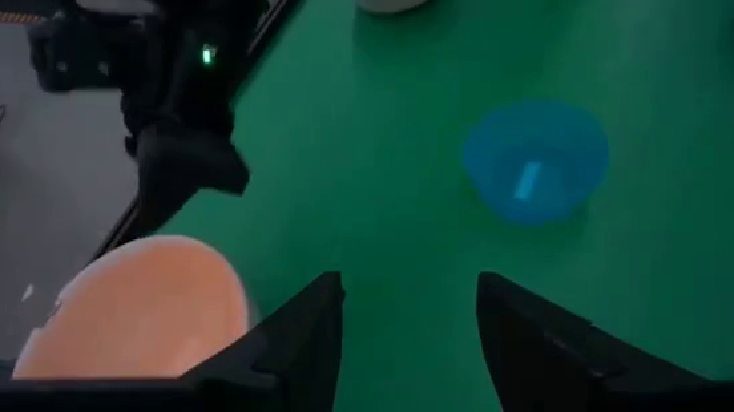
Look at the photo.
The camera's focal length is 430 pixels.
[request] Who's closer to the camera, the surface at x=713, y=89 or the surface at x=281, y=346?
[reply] Pretty sure it's the surface at x=281, y=346.
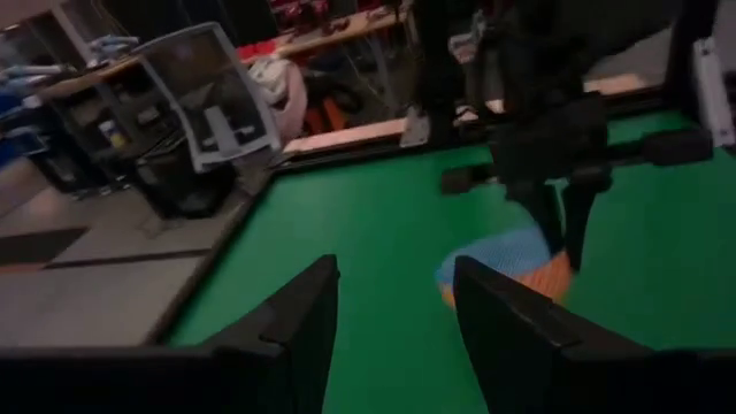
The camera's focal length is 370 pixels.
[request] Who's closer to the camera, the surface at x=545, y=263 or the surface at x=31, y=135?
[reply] Pretty sure it's the surface at x=545, y=263.
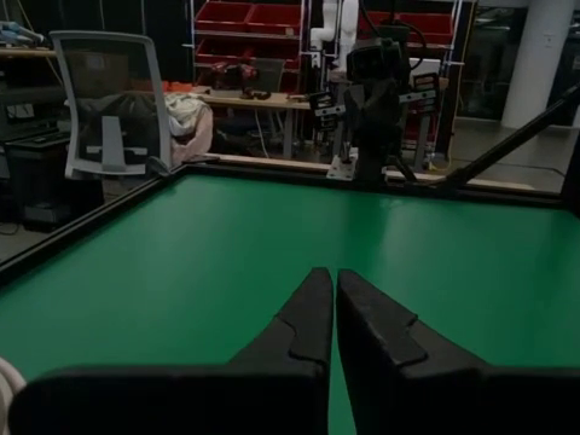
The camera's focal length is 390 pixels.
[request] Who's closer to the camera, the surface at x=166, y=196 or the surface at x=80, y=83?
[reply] Pretty sure it's the surface at x=166, y=196.
